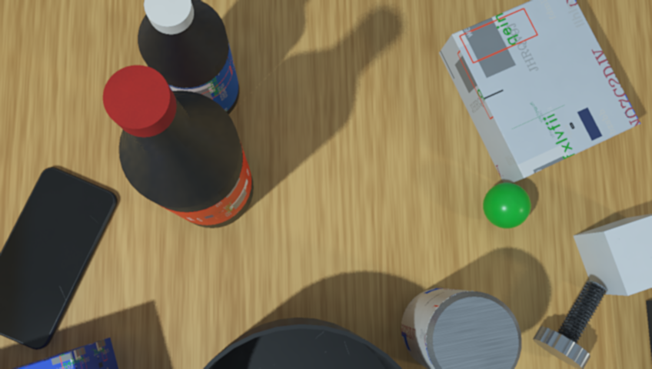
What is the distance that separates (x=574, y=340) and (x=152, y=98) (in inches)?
17.35

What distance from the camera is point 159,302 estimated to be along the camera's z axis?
1.829ft

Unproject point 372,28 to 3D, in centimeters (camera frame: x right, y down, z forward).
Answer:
(4.6, -15.5, 60.9)

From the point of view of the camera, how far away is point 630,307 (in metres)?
0.586

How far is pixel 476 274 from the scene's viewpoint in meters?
0.581

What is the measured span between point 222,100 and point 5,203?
223 millimetres

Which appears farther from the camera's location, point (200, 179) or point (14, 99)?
point (14, 99)

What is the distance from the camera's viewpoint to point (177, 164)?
0.348 m

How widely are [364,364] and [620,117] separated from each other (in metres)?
0.325

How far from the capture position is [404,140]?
23.41 inches

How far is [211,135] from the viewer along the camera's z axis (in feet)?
1.189

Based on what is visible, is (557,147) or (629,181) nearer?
(557,147)

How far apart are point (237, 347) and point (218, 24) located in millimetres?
284

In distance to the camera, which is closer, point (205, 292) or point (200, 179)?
point (200, 179)

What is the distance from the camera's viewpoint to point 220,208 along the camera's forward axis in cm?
45.2

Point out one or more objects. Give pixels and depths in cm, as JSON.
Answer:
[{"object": "cube", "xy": [619, 254], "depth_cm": 53.3}, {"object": "phone", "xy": [49, 254], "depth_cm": 54.9}]

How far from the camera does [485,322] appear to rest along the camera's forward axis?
1.525ft

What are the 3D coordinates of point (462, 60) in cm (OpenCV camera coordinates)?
(12.5, -11.4, 56.4)
